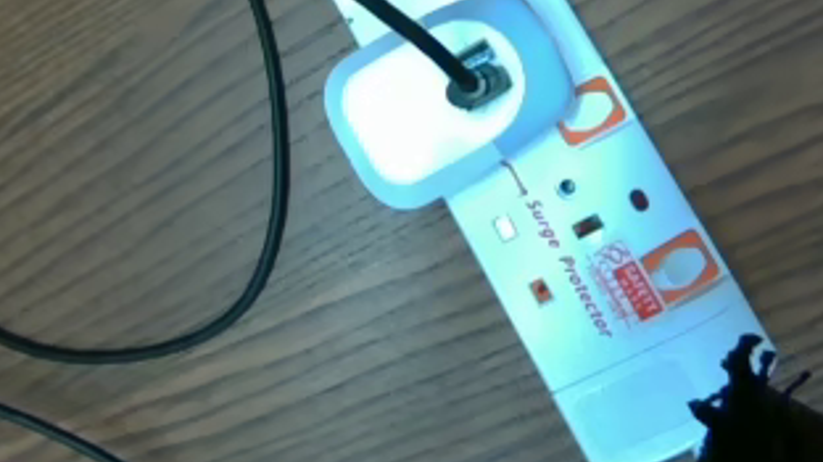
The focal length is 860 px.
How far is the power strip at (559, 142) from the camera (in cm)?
26.9
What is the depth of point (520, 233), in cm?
26.9
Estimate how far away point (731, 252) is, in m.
0.276
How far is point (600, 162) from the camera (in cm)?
26.5
